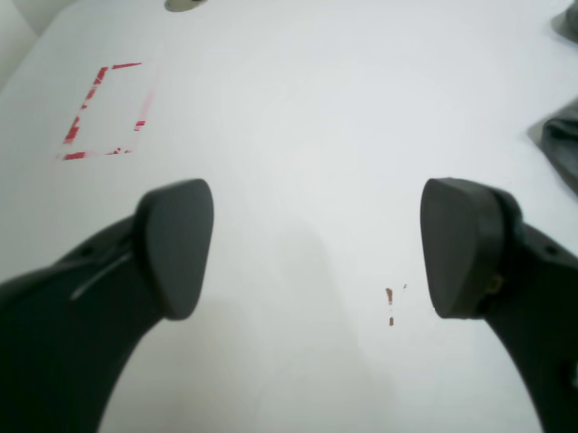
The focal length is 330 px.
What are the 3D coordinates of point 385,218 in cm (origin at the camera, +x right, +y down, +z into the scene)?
(6.4, 0.1, 21.1)

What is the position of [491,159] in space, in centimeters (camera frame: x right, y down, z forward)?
(14.7, -4.2, 22.2)

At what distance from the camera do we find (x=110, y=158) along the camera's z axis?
0.328 m

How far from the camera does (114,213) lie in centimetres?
28.3

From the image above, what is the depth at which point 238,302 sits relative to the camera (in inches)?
8.14

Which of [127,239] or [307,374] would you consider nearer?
[127,239]

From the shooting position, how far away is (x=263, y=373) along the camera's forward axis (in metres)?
0.179

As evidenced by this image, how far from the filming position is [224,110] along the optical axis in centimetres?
32.2

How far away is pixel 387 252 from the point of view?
19.8 centimetres

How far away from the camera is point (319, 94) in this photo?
0.983 ft

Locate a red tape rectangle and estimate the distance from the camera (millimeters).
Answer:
[105,112], 377 millimeters

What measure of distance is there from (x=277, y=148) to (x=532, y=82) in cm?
22.1

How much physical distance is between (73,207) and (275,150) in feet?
0.601

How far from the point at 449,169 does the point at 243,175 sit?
0.156m

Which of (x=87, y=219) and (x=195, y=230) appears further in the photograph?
(x=87, y=219)

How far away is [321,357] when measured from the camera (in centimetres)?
17.5

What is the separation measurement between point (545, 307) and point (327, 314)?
134mm

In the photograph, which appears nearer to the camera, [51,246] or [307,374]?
[307,374]
